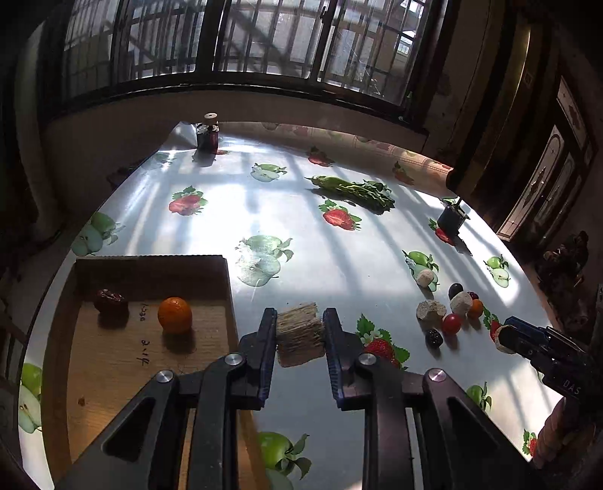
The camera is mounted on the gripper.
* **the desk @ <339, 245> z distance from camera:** 34.8 cm.
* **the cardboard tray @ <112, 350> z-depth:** 16.1 cm.
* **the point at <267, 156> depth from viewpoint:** 54.0 cm.
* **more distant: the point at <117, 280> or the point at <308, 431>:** The point at <117, 280>.
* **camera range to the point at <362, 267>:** 32.4 cm.
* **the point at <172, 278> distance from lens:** 23.6 cm.
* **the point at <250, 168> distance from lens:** 47.6 cm.
